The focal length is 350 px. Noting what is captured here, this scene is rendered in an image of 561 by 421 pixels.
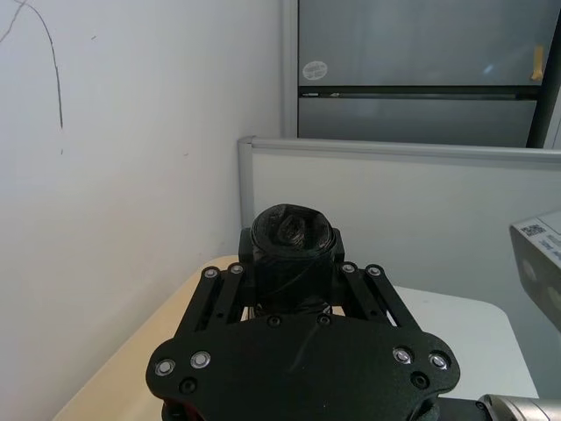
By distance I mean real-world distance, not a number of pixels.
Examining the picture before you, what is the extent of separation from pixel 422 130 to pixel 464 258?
0.426m

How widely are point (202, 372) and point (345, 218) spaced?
64.1cm

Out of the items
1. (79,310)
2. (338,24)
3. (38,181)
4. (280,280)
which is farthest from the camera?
(338,24)

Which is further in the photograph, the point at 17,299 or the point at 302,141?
the point at 302,141

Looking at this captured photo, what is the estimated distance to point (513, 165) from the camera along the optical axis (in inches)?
23.80

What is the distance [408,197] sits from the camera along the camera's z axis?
674mm

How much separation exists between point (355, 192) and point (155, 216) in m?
0.388

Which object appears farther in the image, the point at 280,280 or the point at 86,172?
the point at 86,172

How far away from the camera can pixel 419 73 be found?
3.007 feet

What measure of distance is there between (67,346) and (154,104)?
320 millimetres

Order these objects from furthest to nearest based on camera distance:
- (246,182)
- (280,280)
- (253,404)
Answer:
(246,182) → (280,280) → (253,404)

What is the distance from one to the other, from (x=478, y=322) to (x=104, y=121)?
23.86 inches

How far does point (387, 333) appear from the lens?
0.110m

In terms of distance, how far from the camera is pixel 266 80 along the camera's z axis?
2.821 feet

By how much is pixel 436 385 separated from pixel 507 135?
1.025 meters

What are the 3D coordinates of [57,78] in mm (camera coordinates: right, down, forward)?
(-211, -126, 324)

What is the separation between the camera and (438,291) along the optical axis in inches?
28.49

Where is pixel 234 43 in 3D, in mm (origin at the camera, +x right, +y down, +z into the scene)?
(-87, -324, 662)

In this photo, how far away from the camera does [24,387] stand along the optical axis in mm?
354

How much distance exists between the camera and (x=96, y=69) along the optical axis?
36.3 cm

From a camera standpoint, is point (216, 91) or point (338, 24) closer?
point (216, 91)

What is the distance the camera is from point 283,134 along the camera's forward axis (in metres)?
1.034

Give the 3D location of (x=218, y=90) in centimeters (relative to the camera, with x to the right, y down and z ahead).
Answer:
(-11.0, -21.8, 62.2)
